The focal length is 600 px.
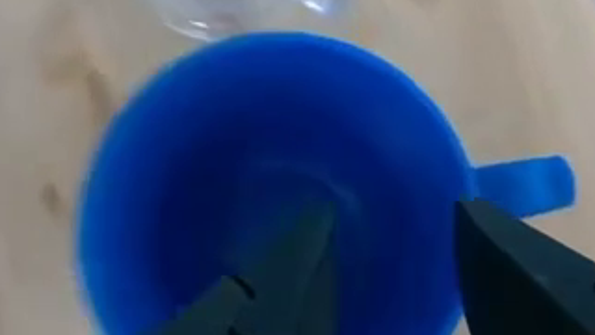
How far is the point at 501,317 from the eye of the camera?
0.280ft

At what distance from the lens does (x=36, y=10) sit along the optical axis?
0.387 meters

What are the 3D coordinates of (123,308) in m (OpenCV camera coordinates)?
(-0.036, 0.029, 0.135)

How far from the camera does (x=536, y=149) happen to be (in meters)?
0.230

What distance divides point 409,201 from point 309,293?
3.10 inches

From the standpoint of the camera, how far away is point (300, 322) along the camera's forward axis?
2.51 inches

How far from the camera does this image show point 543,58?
0.778 ft

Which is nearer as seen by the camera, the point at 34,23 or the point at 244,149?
the point at 244,149

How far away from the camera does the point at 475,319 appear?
0.314ft

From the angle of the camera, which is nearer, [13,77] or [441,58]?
[441,58]

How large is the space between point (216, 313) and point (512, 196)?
10.3cm

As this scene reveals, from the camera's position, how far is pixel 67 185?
369 mm

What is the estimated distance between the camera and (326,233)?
88 mm

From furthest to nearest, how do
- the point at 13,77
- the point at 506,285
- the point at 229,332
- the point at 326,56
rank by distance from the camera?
the point at 13,77, the point at 326,56, the point at 506,285, the point at 229,332

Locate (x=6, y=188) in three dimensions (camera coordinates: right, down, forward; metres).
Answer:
(-0.167, 0.012, 0.368)

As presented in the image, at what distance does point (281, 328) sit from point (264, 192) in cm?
10.0

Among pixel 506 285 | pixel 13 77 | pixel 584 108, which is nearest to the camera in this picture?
pixel 506 285

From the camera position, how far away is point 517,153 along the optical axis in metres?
0.230

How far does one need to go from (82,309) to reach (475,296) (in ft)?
1.006

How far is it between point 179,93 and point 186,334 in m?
0.091

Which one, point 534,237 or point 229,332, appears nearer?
point 229,332

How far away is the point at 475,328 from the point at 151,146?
8.6 cm

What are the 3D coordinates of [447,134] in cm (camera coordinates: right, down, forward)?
(3.4, -0.7, 13.3)
